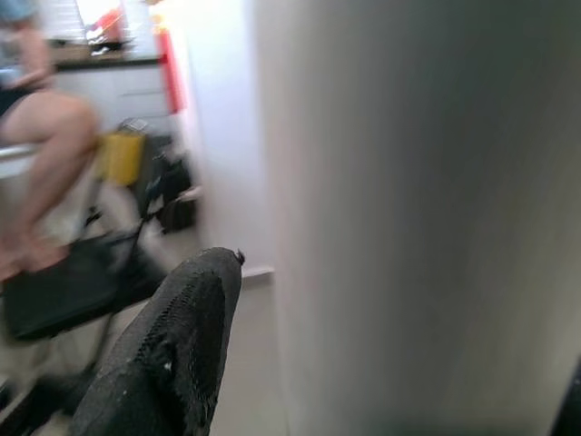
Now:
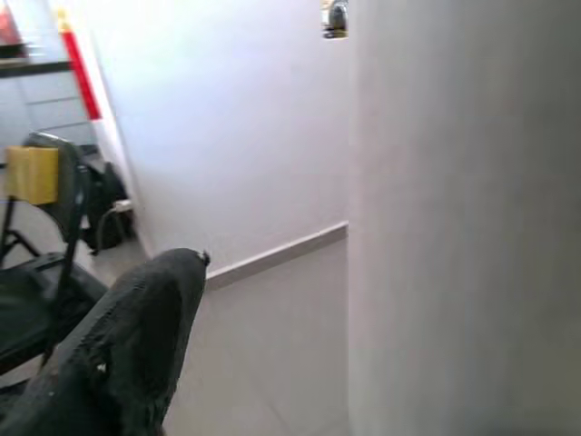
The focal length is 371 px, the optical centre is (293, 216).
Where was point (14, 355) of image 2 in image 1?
[82, 315]
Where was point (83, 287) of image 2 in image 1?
[143, 267]
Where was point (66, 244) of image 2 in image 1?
[136, 224]
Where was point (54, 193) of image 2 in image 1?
[132, 177]
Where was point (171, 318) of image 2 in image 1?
on the gripper
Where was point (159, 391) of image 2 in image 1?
on the gripper
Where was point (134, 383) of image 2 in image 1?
on the gripper
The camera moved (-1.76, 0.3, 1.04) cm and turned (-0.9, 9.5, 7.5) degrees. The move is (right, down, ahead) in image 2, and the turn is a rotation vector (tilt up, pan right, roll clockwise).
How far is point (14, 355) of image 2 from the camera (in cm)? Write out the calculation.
Same point in image 1: (82, 315)
Lens distortion: small
Corrected for the turn = (82, 315) rotated by (0.9, -9.5, -7.5) degrees = (10, 354)
Parallax in x = 10 − 14 = -4 px, too small to triangulate
Depth by eye ≈ 80.4 cm
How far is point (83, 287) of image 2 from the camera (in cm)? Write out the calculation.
Same point in image 1: (143, 267)
Lens distortion: small
Corrected for the turn = (143, 267) rotated by (0.9, -9.5, -7.5) degrees = (75, 290)
Parallax in x = 75 − 83 = -8 px, too small to triangulate
Depth by eye ≈ 87.4 cm
